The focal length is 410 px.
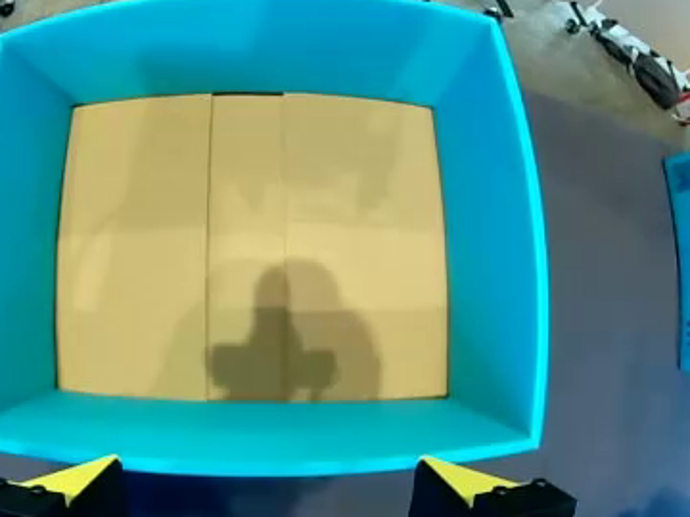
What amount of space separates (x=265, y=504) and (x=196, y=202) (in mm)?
277

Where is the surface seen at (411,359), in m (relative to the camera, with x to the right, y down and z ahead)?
(0.060, 0.087, 0.348)

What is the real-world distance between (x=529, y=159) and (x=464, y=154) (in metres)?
0.091

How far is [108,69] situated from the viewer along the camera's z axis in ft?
0.907

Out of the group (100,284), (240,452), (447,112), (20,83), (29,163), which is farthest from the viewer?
(447,112)

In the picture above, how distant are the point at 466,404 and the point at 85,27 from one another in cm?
42.1

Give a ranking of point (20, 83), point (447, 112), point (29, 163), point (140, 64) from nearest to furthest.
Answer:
1. point (20, 83)
2. point (29, 163)
3. point (140, 64)
4. point (447, 112)

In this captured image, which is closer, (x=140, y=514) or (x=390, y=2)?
(x=390, y=2)

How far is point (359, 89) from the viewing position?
0.355 metres

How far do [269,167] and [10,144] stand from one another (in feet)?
0.719

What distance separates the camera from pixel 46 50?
0.739 feet

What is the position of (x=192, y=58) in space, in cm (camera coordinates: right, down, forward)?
(-11.5, -16.8, 28.7)

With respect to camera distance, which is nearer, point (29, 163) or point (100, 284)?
point (29, 163)

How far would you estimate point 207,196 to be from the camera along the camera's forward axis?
1.088 feet

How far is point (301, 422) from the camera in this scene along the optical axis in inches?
10.57

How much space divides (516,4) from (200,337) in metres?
1.940

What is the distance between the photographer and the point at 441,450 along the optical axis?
209mm

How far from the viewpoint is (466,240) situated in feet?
1.083

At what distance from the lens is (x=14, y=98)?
0.716 feet

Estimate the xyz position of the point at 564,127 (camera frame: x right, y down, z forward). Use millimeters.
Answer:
(272, -164, 426)

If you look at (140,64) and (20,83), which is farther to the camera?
(140,64)

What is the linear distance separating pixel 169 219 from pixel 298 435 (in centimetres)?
20.9

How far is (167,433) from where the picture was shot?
220mm
